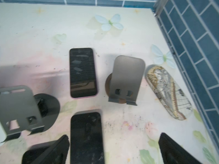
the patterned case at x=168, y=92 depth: 25.7 cm.
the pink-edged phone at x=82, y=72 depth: 26.4 cm.
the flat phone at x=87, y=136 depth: 21.2 cm.
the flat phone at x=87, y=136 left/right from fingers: 5.6 cm to the left.
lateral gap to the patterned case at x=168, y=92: 15.7 cm to the right.
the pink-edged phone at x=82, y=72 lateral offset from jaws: 8.2 cm to the left.
